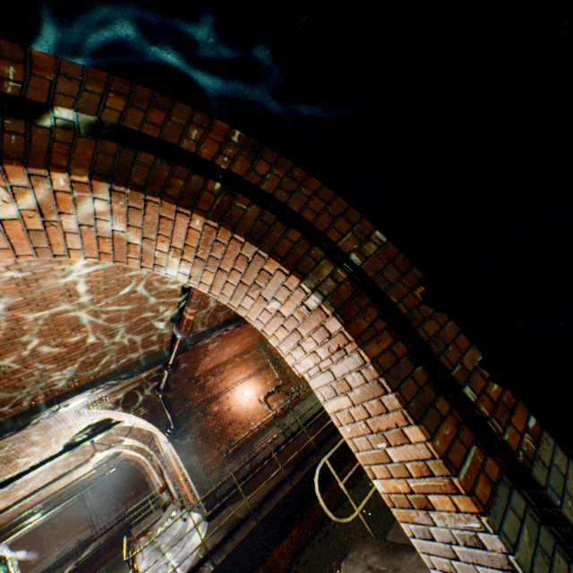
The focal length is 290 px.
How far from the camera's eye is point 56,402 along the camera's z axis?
485 cm

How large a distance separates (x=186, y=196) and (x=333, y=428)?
10.7 m

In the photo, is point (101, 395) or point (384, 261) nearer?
point (384, 261)

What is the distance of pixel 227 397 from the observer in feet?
35.4

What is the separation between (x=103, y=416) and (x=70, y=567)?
27005 millimetres

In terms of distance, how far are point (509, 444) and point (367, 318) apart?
93cm

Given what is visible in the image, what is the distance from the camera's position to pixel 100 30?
4.80 ft

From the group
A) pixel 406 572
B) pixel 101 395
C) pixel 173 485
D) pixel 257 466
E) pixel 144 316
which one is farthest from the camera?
pixel 173 485

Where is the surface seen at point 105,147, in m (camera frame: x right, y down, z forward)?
(-0.96, -0.74, 1.52)

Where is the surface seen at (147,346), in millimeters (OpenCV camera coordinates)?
(-2733, 1187, 5625)

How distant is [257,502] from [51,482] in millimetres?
9031

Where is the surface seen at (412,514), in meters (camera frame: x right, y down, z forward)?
(0.75, 1.36, 1.71)

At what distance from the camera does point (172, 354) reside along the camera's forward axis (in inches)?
234

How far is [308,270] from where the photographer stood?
1695 millimetres

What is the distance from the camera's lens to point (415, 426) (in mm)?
1491

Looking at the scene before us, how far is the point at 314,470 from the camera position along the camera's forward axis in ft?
27.9

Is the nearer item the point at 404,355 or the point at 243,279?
the point at 404,355

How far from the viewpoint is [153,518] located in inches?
738

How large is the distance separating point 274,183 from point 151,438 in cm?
1492

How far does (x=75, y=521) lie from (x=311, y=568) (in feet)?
126

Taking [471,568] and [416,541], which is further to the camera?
[416,541]

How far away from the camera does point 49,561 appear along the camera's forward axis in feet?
95.3

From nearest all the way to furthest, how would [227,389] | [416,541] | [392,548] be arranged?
[416,541] → [392,548] → [227,389]
